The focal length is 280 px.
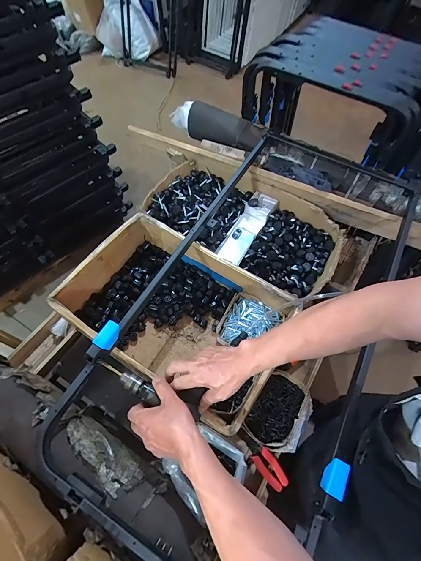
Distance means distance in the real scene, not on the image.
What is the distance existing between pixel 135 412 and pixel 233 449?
22.2 cm

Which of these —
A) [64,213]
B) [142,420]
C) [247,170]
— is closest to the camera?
[142,420]

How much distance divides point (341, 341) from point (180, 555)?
42.8cm

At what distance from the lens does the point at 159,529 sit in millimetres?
477

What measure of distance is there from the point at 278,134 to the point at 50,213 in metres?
1.117

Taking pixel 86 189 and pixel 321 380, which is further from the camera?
pixel 86 189

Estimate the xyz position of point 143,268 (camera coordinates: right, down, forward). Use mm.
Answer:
(-200, -36, 855)

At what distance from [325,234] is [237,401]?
0.572 meters

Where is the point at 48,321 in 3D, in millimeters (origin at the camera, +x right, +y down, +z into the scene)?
(-484, 123, 847)

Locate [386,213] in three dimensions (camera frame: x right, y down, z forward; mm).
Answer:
(508, -192, 818)

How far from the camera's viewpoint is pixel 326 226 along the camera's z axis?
0.883 meters

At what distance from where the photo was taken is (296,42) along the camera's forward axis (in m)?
0.953

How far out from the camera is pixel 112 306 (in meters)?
0.797

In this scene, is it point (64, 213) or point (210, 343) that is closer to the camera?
point (210, 343)

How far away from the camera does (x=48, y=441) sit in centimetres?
50.5

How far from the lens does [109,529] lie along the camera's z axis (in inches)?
17.38

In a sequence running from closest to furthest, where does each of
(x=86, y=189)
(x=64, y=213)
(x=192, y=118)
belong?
(x=192, y=118) → (x=64, y=213) → (x=86, y=189)

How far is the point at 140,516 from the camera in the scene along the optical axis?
0.483 meters

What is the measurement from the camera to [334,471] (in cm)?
46.5

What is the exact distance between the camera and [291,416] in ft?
2.283

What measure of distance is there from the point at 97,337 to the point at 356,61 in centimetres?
109.1

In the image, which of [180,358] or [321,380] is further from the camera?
[321,380]

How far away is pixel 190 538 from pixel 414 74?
4.002 feet
